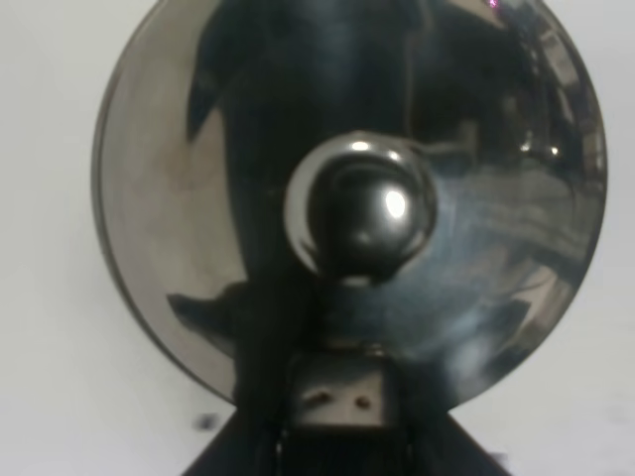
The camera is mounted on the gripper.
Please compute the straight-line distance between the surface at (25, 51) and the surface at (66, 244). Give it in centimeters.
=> Looks like 12.2 cm.
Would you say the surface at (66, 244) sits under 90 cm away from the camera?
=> yes
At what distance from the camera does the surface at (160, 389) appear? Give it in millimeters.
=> It's about 338 mm away.
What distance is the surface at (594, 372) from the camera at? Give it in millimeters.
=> 275 mm from the camera.
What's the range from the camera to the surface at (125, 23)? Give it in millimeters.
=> Around 343 mm.
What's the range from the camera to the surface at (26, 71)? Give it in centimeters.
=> Maybe 37.2 cm.
